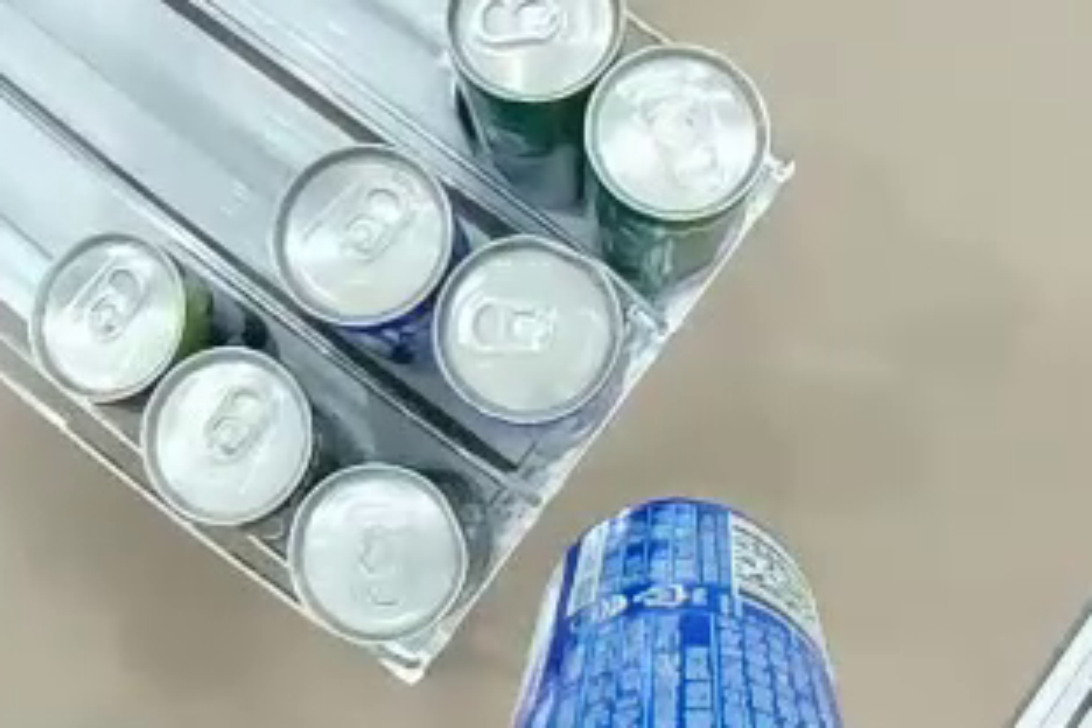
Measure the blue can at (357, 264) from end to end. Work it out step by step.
Physical span ≈ 5.2 cm
Opposite edges: (328, 323), (411, 157)
Span in the image = √((411 − 328)² + (323 − 157)²) = 186 px
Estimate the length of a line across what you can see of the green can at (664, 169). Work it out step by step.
Physical span ≈ 4.9 cm
Opposite edges: (589, 169), (764, 169)
Span in the image = 764 − 589 = 175 px
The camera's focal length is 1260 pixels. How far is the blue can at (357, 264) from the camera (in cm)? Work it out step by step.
Depth = focal length × physical span ÷ span in the image = 1260 × 5.2 ÷ 186 = 35.2 cm
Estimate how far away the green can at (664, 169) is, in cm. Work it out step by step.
Depth = focal length × physical span ÷ span in the image = 1260 × 4.9 ÷ 175 = 35.3 cm
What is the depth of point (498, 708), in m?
0.47
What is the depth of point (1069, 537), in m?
0.50
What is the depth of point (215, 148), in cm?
47.0
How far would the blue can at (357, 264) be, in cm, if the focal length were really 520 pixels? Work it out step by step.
Depth = focal length × physical span ÷ span in the image = 520 × 5.2 ÷ 186 = 14.5 cm
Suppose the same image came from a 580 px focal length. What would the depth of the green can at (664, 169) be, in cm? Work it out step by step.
Depth = focal length × physical span ÷ span in the image = 580 × 4.9 ÷ 175 = 16.2 cm
